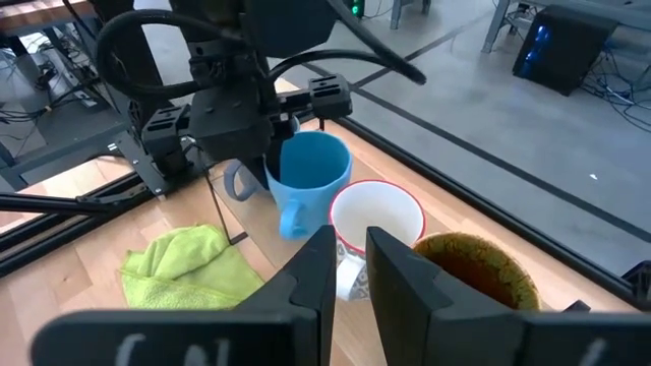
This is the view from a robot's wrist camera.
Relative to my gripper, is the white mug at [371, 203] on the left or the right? Easy: right.
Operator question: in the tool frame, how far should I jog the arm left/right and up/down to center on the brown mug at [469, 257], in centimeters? It's 11.0 cm right and 9.9 cm down.
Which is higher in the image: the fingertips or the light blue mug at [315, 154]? In the image, the light blue mug at [315, 154] appears higher than the fingertips.
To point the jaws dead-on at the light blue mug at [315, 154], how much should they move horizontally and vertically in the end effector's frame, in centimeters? Move 2.0 cm left and 4.5 cm down.
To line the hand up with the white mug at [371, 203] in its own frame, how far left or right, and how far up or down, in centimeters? Go 3.3 cm right and 7.0 cm down.
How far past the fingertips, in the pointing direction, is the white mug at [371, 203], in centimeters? About 18.3 cm, forward only.
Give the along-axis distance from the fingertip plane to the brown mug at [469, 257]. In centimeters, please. 13.8 cm more.
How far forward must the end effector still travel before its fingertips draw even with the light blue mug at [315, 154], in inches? The light blue mug at [315, 154]: 10.3 in.
